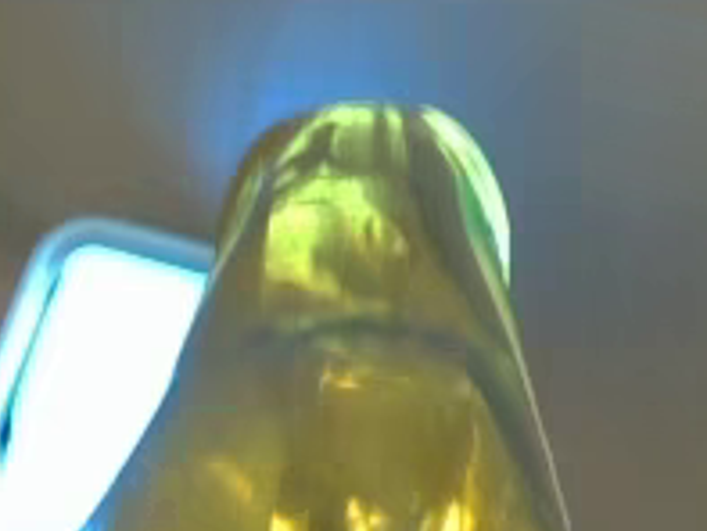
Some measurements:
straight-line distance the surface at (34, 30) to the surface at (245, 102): 4 inches
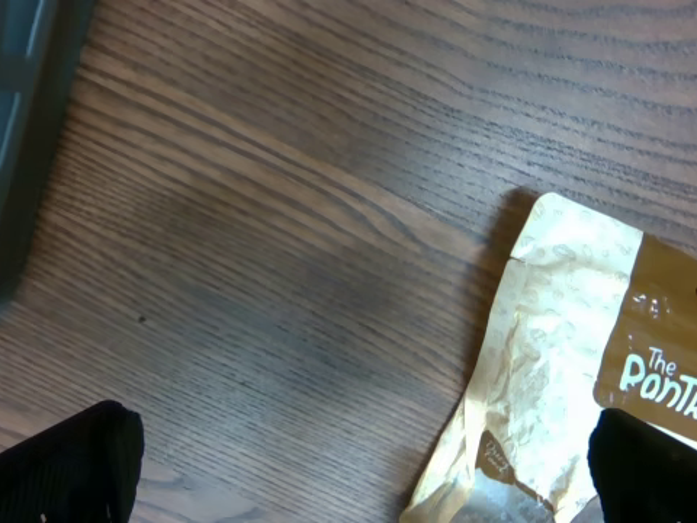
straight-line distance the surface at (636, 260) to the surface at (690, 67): 3 inches
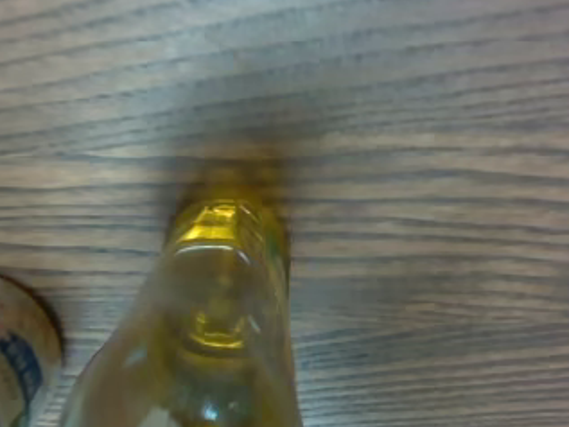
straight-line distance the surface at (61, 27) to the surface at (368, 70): 4 inches
